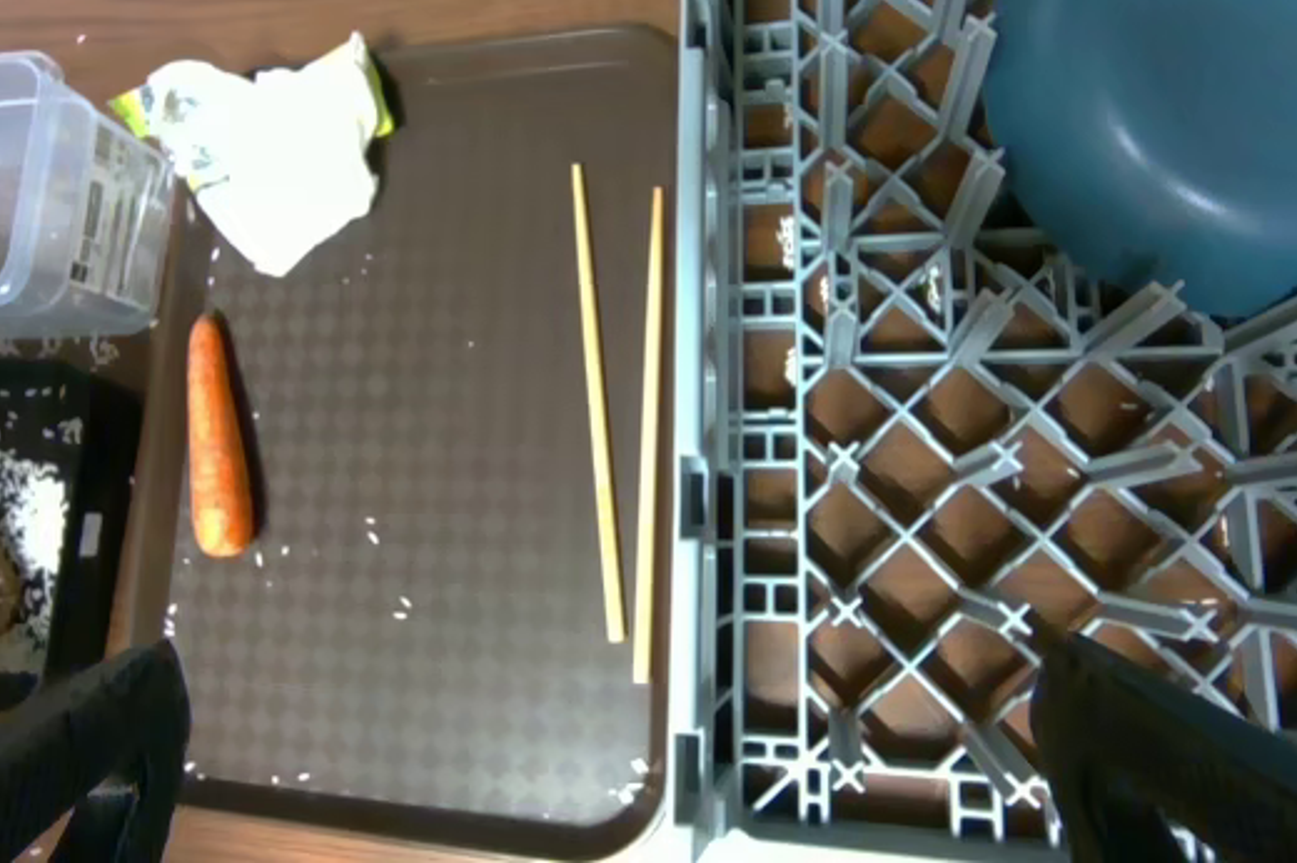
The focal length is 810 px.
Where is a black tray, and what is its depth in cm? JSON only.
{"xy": [93, 465], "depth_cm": 43.3}
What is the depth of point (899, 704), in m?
0.344
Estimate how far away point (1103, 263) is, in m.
0.308
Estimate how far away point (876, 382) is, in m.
0.363
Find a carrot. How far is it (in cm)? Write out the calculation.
Pixel: (220, 485)
Edge pixels: (206, 315), (226, 553)
Size in pixels = √((226 − 206)² + (553 − 315)²) = 239 px
Actual size ≈ 13.5 cm
Depth = focal length × actual size / size in pixels = 810 × 13.5 / 239 = 45.8 cm
